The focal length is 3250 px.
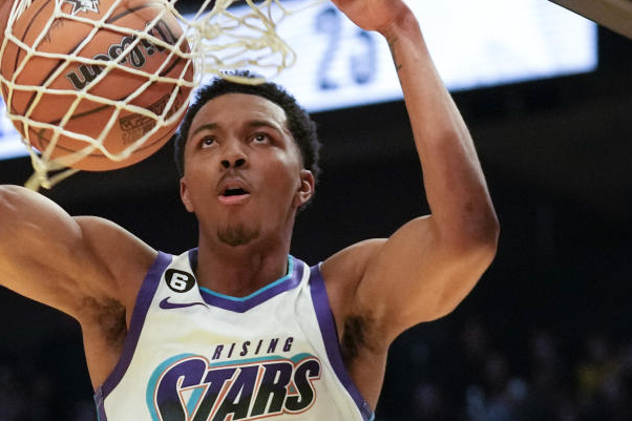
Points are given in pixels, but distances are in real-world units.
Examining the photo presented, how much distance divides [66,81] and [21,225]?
49cm

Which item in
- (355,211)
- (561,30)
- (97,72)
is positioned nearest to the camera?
(97,72)

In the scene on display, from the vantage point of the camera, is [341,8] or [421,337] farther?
[421,337]

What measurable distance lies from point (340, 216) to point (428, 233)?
834 inches

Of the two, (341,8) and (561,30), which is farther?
(561,30)

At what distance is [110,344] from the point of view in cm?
665

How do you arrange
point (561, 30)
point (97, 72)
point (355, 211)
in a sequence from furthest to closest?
1. point (355, 211)
2. point (561, 30)
3. point (97, 72)

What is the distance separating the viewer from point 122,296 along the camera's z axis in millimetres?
6668

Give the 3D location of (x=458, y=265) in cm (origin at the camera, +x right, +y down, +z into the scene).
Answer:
(27, 10, 617)

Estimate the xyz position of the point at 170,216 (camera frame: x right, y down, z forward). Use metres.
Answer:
(-1.24, 0.05, 27.78)

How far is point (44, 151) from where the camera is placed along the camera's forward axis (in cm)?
598

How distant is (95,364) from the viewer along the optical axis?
21.7ft

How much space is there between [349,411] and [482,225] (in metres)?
0.50

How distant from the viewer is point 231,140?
260 inches

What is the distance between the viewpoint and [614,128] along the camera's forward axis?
2529cm

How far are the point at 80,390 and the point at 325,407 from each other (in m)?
18.2

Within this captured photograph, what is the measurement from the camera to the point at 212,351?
638cm

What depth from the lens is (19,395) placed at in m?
24.2

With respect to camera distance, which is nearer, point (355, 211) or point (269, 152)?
point (269, 152)

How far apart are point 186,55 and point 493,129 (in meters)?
18.4

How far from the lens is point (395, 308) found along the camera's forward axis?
255 inches

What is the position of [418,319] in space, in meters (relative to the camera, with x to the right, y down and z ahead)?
(0.20, 0.22, 6.49)

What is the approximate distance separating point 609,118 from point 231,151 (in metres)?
18.7
